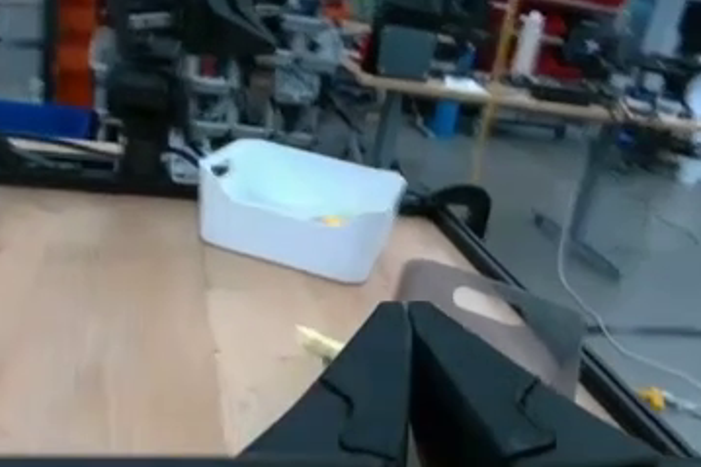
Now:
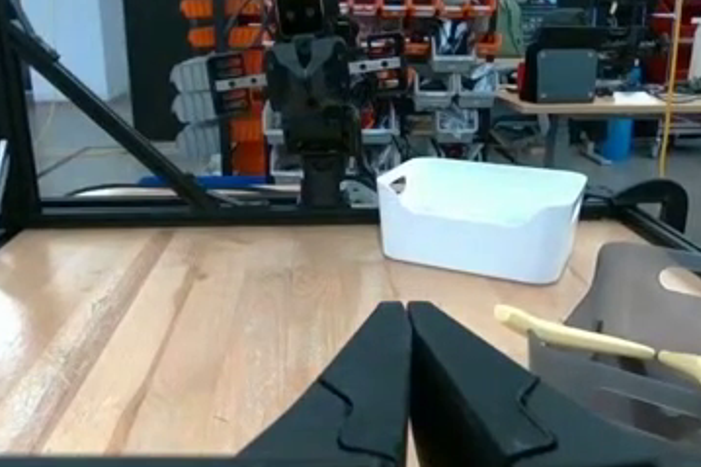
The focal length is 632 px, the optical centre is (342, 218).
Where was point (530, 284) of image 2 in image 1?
[340, 282]
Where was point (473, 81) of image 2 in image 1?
[317, 44]
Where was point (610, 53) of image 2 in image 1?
[448, 36]
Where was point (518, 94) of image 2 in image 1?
[360, 64]
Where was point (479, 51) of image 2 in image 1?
[326, 15]
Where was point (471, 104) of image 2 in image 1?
[313, 68]
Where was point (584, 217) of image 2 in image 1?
[399, 215]
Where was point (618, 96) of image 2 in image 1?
[449, 80]
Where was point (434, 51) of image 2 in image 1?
[281, 8]
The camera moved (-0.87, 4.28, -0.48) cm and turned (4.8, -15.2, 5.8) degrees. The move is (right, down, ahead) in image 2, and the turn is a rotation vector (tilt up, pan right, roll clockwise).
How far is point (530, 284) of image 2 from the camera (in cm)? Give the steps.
In image 1: (340, 282)
Lens distortion: small
Corrected for the turn = (340, 282) rotated by (-4.8, 15.2, -5.8) degrees = (522, 331)
Shift in y = 331 - 284 = 47 px
Pixels from centre = 331 - 218 = 113 px
Depth = (focal length * move down - pixels from centre * move ahead) / shift = (632 * 4.28 - 113 * (-0.48)) / 47 = (2704.96 - (-54.24)) / 47 = 2759.2 / 47 = 58.7 cm
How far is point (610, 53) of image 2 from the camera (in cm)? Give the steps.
In image 1: (448, 36)
Lens distortion: small
Corrected for the turn = (448, 36) rotated by (-4.8, 15.2, -5.8) degrees = (610, 61)
Shift in y = 61 - 53 = 8 px, too small to triangulate
Depth: about 268.1 cm
